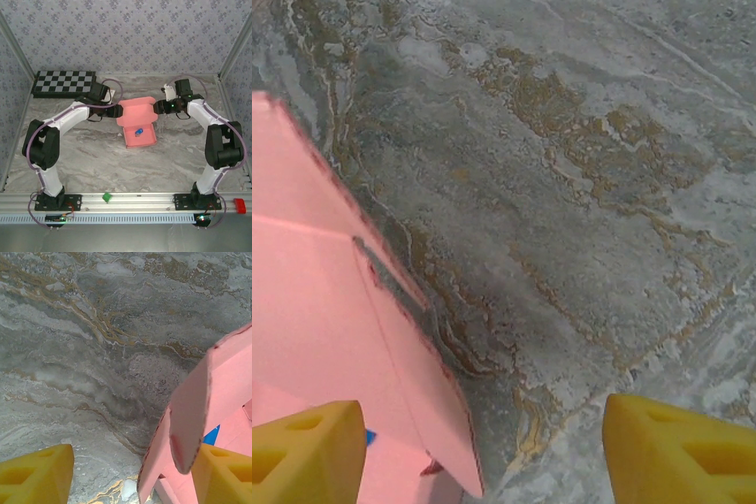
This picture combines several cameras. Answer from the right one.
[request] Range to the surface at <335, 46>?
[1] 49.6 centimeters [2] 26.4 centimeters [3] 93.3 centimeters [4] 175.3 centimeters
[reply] 2
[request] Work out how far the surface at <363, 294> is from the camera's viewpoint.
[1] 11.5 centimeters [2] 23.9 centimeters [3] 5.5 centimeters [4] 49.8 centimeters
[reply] 1
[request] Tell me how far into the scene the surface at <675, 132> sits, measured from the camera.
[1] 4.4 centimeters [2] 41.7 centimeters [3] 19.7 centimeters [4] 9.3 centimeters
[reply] 3
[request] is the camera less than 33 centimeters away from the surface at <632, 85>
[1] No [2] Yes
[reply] 2
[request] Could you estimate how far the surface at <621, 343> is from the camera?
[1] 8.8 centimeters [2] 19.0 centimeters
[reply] 2
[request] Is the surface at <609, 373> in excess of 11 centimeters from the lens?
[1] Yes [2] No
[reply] 1
